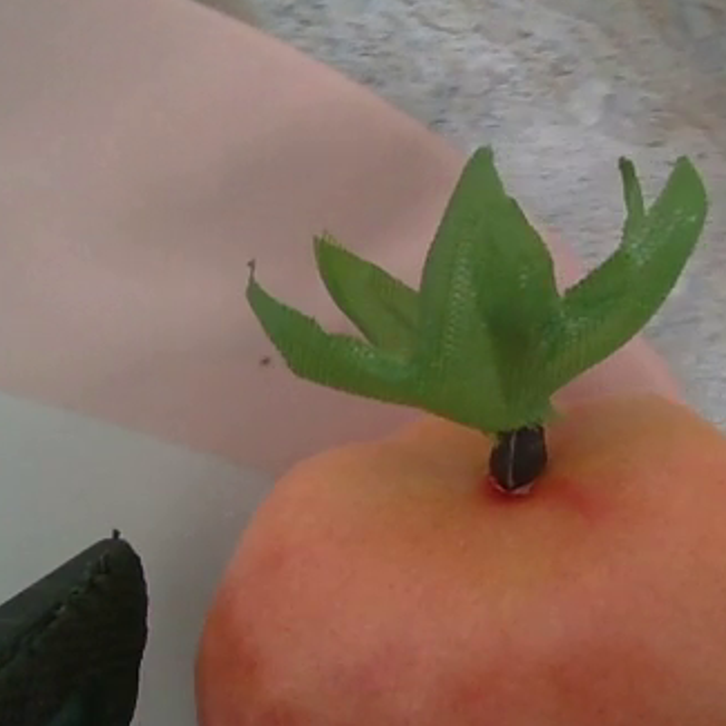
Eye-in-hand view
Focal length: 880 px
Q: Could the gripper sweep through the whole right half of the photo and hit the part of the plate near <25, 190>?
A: no
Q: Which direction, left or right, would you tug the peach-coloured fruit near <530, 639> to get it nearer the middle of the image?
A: left
